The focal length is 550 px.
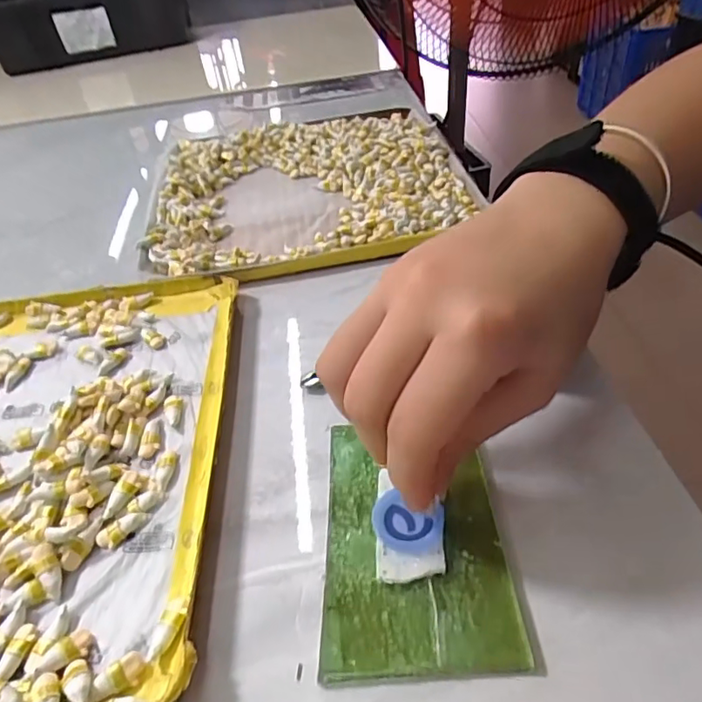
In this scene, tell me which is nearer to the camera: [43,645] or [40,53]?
[43,645]

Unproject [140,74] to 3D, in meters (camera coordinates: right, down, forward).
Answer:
(-0.301, -0.396, 0.788)

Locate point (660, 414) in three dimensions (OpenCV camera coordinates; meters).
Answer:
(0.611, 0.125, 1.087)

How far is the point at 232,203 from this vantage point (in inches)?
17.09

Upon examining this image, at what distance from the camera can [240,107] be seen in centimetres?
60.3

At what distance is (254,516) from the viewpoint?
230 mm

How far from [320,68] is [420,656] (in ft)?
2.780

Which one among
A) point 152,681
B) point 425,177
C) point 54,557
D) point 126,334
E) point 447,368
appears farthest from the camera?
point 425,177

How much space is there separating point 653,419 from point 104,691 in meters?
1.142

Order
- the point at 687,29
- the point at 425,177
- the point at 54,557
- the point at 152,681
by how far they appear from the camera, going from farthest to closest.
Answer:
the point at 687,29
the point at 425,177
the point at 54,557
the point at 152,681

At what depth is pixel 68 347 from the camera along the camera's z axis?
0.320 meters

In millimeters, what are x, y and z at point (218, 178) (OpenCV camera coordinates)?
(-111, -144, 460)

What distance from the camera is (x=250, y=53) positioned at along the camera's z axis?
34.48 inches

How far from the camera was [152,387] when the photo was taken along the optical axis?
283 millimetres

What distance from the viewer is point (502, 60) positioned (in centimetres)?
69.1

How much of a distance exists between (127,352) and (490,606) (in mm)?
229

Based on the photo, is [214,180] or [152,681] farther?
[214,180]

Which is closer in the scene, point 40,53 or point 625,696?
point 625,696

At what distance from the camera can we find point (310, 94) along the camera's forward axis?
60.9cm

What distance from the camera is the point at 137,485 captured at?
236 mm

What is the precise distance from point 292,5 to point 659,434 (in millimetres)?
1144

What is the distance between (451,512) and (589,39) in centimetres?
78.7

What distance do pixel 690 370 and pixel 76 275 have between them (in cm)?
108.6
